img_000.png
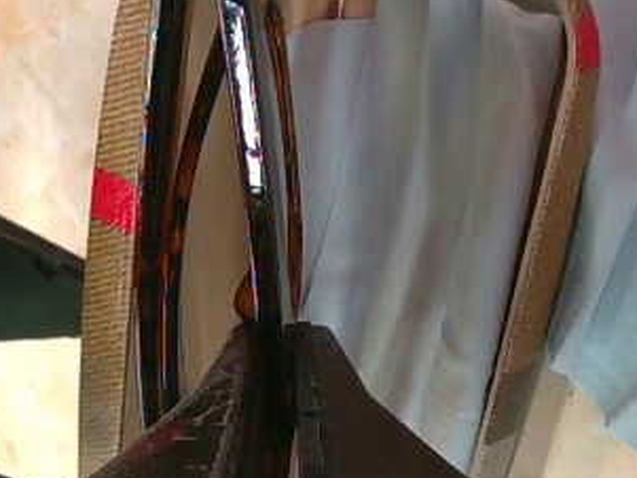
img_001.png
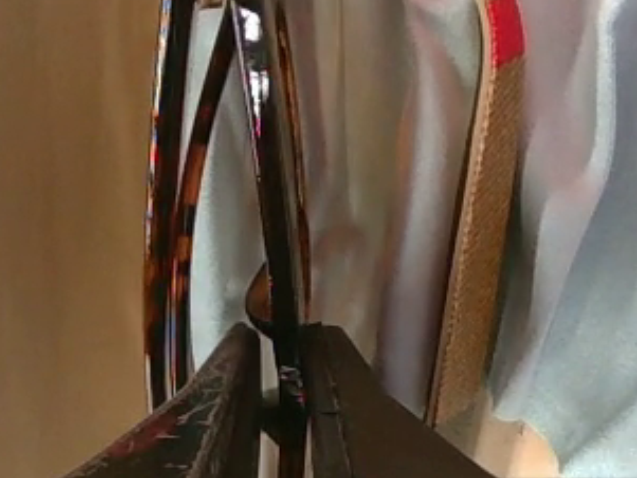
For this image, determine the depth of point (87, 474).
8.2 centimeters

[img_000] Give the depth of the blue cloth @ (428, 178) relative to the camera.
17.5 centimeters

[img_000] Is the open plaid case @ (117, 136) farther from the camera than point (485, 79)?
no

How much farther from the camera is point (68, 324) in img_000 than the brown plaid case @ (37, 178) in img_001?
6.6 centimeters

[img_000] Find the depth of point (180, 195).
13.5 centimeters

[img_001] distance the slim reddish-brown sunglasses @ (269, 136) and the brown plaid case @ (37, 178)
3.4 centimeters

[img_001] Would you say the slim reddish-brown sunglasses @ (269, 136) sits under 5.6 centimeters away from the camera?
no

